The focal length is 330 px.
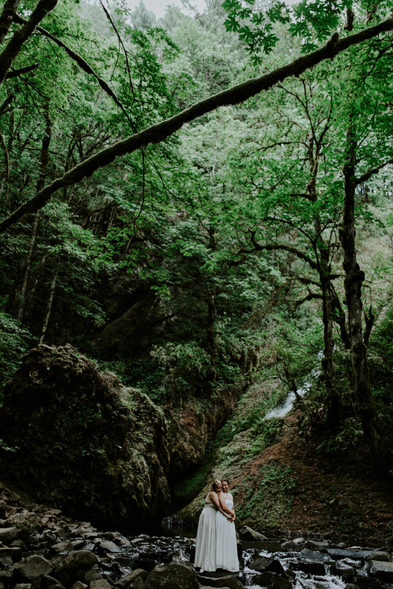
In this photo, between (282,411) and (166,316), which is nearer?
(282,411)

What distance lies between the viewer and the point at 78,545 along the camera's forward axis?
228 inches

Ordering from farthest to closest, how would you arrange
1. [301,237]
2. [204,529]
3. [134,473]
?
[301,237]
[134,473]
[204,529]

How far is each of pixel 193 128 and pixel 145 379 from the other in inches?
510

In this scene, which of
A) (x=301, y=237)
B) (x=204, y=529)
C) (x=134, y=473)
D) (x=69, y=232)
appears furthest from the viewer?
(x=301, y=237)

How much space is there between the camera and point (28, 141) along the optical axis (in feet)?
39.4

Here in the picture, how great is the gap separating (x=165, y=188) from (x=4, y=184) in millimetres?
10451

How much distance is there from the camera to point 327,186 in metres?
10.3

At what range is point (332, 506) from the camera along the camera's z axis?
7.99 m

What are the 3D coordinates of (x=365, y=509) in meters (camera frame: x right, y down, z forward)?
(3.78, 4.83, 7.40)

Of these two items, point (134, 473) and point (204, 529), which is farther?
point (134, 473)

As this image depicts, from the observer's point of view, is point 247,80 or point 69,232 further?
point 69,232

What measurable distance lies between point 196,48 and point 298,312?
22.0m

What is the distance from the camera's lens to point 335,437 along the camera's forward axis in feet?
31.6

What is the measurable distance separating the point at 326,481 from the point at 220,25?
124ft

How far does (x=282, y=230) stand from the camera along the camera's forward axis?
11.8 metres

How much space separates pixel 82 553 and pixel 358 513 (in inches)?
240

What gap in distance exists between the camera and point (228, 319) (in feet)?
56.3

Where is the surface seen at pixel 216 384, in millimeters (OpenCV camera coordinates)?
(958, 4261, 15648)

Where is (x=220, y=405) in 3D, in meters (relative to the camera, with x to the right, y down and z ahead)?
(1.13, 5.32, 15.78)

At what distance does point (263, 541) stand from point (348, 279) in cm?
653

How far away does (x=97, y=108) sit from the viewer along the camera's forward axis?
1414 centimetres

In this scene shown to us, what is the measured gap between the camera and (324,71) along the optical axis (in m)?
8.19
